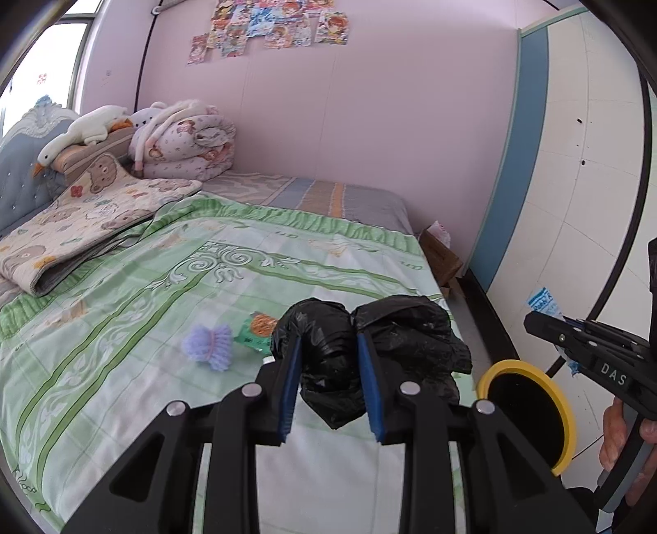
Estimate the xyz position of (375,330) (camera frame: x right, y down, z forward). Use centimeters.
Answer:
(2.5, 2.7, 13.1)

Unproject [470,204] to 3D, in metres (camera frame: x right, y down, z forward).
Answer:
(0.964, -0.512, 1.470)

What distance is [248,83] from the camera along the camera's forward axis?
1268 mm

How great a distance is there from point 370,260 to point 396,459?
47.7cm

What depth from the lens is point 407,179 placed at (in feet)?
4.86

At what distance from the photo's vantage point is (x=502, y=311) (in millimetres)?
1131

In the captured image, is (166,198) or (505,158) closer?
(166,198)

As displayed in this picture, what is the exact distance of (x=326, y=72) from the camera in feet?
3.91

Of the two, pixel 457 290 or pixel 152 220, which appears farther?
pixel 457 290

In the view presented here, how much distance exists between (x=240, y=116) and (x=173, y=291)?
5.098 ft

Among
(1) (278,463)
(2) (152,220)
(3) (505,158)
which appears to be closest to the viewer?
(1) (278,463)

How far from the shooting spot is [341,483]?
0.20 metres

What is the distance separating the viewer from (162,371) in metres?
0.27

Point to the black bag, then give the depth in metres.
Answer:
(404, 337), 0.130 metres

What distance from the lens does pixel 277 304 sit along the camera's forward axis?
442 mm

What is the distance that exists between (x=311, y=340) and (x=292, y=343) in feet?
0.06

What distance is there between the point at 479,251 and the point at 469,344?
2.231ft

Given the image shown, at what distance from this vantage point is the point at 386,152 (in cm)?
141.9
